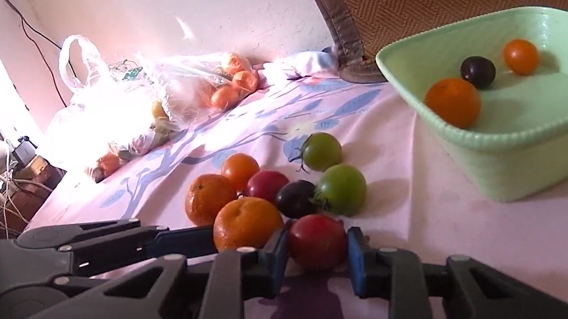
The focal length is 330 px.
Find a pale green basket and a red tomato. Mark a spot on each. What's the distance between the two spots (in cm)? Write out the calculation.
Pale green basket: at (544, 158), depth ≈ 11.8 cm
Red tomato: at (317, 241), depth ≈ 14.6 cm
Gap across the image ≈ 10.5 cm
Depth gap = 14.6 - 11.8 = 2.8 cm
Straight-line distance = √(gap across the image² + depth gap²) = √(10.5² + 2.8²) = 10.9 cm
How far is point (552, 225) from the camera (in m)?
0.123
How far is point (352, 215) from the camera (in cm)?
18.4
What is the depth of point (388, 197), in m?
0.185
